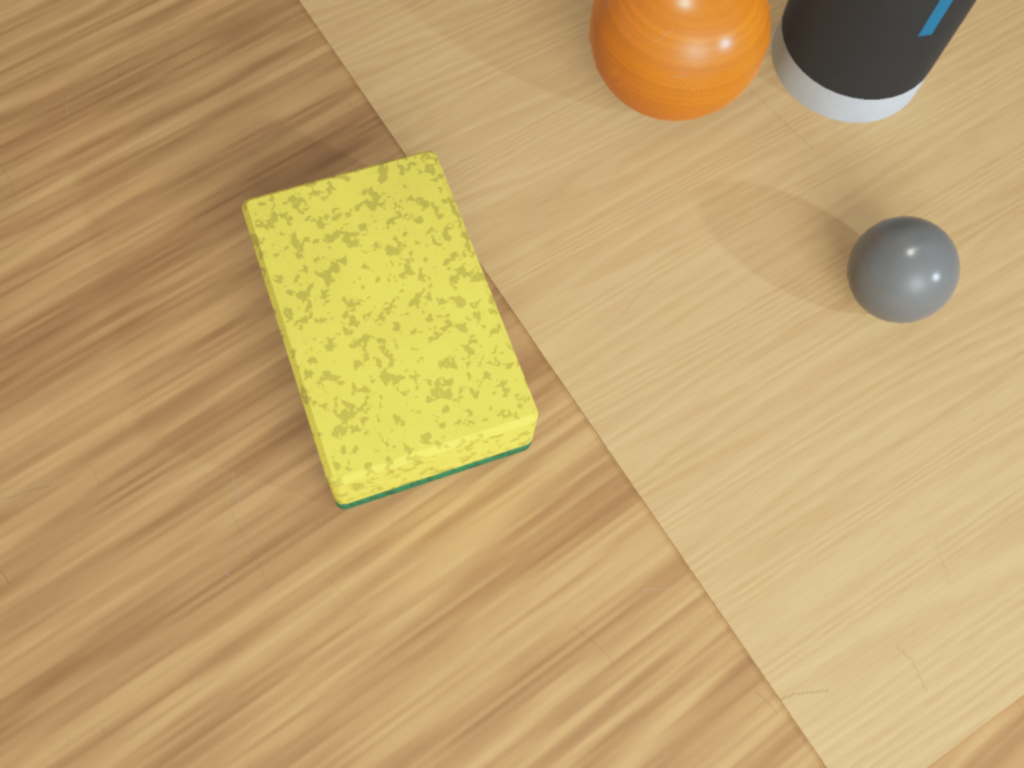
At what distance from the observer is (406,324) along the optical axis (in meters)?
0.355

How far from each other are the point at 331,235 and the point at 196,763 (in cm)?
17.5

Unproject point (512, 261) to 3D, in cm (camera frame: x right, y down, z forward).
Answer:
(0.0, -4.6, 40.2)

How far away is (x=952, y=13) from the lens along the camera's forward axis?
0.379 metres

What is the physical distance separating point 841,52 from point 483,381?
0.189 m

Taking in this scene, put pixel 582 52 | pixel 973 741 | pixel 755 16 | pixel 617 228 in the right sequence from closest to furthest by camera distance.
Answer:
pixel 973 741 → pixel 755 16 → pixel 617 228 → pixel 582 52

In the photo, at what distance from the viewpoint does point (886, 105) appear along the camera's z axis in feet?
1.398

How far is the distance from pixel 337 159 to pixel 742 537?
0.208 m

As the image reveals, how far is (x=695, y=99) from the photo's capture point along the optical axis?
39.3 cm

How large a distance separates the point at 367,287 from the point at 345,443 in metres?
0.055

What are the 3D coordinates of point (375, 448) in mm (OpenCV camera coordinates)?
(-43, 20, 338)

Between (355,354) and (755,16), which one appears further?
(755,16)

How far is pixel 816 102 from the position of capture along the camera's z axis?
0.430 m

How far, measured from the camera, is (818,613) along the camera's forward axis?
0.360 metres

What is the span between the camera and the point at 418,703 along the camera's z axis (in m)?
0.343

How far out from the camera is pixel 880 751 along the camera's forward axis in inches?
13.55

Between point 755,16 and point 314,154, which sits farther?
point 314,154
